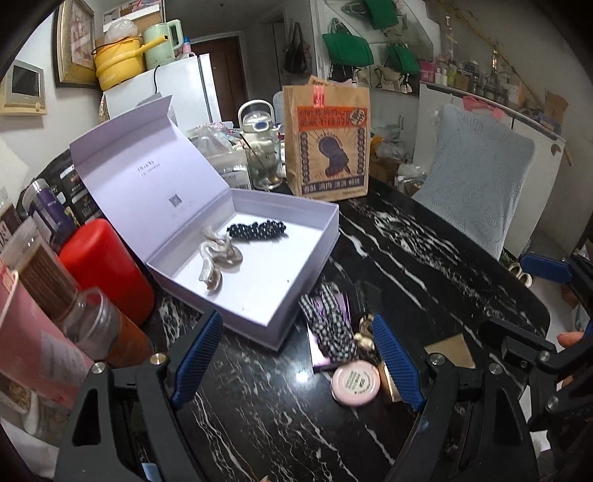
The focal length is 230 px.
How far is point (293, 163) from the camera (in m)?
0.41
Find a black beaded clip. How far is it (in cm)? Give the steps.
Location: (256, 230)
Endpoints: (228, 234), (285, 228)
Apparent span = √((285 − 228)² + (234 − 228)²) = 57 px
True span ≈ 9.8 cm
Depth = focal length × true span ÷ apparent span = 230 × 9.8 ÷ 57 = 39.5 cm
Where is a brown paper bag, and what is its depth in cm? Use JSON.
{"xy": [327, 144], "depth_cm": 37.5}
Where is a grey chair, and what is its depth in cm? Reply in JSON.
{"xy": [478, 178], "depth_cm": 62.4}
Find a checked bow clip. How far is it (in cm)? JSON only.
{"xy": [331, 326], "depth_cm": 22.1}
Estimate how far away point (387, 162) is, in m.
1.75
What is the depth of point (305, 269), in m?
0.27
